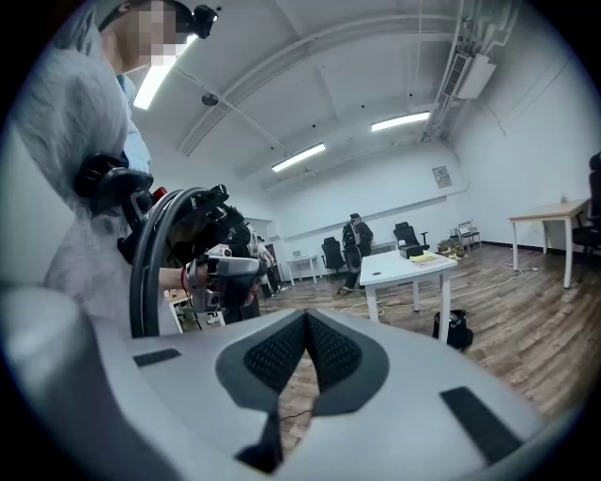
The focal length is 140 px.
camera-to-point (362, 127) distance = 2.57 m
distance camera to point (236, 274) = 0.22 m
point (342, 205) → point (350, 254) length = 1.88 m
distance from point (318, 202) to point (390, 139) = 2.54 m
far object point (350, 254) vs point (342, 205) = point (342, 205)
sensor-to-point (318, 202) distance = 4.01 m
